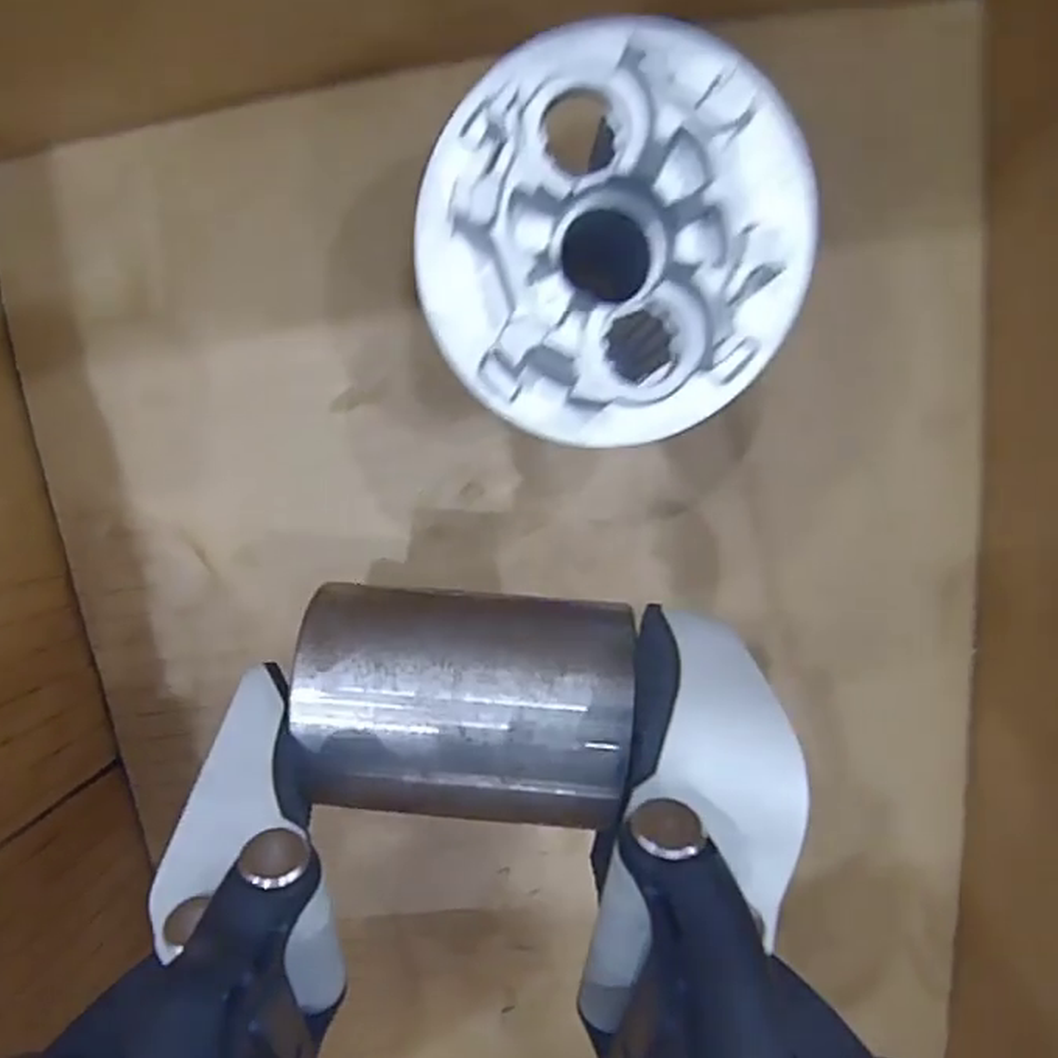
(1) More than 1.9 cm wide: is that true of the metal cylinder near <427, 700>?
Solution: Yes.
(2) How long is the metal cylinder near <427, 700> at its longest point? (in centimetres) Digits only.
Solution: 4.9
